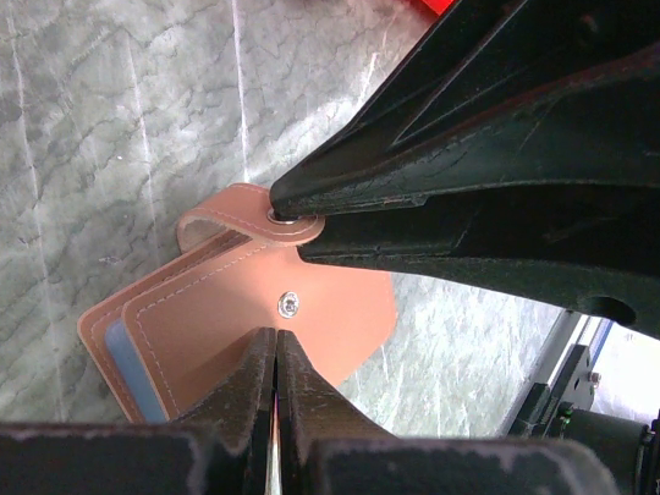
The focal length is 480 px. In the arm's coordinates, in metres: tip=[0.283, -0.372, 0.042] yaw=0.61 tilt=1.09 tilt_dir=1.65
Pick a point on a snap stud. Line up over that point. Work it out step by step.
Snap stud: pixel (289, 303)
Spot straight below the gripper: (224, 332)
Offset right in the picture ~ 0.006 m
Offset up in the picture ~ 0.012 m
Picture right, in the arm's axes = (cos(yaw), sin(yaw)) = (cos(0.61), sin(0.61)) = (0.820, 0.573)
Picture up, in the arm's axes = (-sin(yaw), cos(yaw)) = (-0.573, 0.820)
Move = offset right * picture right + offset up * picture up = 0.006 * (0.820, 0.573) + 0.012 * (-0.573, 0.820) = (-0.002, 0.013) m
New position = tip + move = (0.283, -0.372) + (-0.002, 0.013) = (0.281, -0.359) m
Distance to move = sqrt((-0.002)**2 + 0.013**2) = 0.013 m
Lined up to begin with (within 0.02 m)? 0.013 < 0.02, so yes
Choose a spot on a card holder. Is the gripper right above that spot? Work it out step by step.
Card holder: pixel (221, 314)
Spot straight below the gripper: (224, 332)
Offset right in the picture ~ -0.020 m
Offset up in the picture ~ 0.009 m
Picture right, in the arm's axes = (cos(yaw), sin(yaw)) = (cos(0.61), sin(0.61)) = (0.820, 0.573)
Picture up, in the arm's axes = (-sin(yaw), cos(yaw)) = (-0.573, 0.820)
Move = offset right * picture right + offset up * picture up = -0.020 * (0.820, 0.573) + 0.009 * (-0.573, 0.820) = (-0.022, -0.004) m
New position = tip + move = (0.283, -0.372) + (-0.022, -0.004) = (0.261, -0.376) m
Distance to move = sqrt((-0.022)**2 + (-0.004)**2) = 0.022 m
Lined up (within 0.02 m)? 0.022 >= 0.02, so no
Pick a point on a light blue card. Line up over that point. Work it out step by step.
Light blue card: pixel (130, 373)
Spot straight below the gripper: (224, 332)
Offset right in the picture ~ -0.043 m
Offset up in the picture ~ -0.006 m
Picture right, in the arm's axes = (cos(yaw), sin(yaw)) = (cos(0.61), sin(0.61)) = (0.820, 0.573)
Picture up, in the arm's axes = (-sin(yaw), cos(yaw)) = (-0.573, 0.820)
Move = offset right * picture right + offset up * picture up = -0.043 * (0.820, 0.573) + (-0.006) * (-0.573, 0.820) = (-0.032, -0.030) m
New position = tip + move = (0.283, -0.372) + (-0.032, -0.030) = (0.251, -0.402) m
Distance to move = sqrt((-0.032)**2 + (-0.030)**2) = 0.044 m
Lined up to begin with (within 0.02 m)? 0.044 >= 0.02, so no
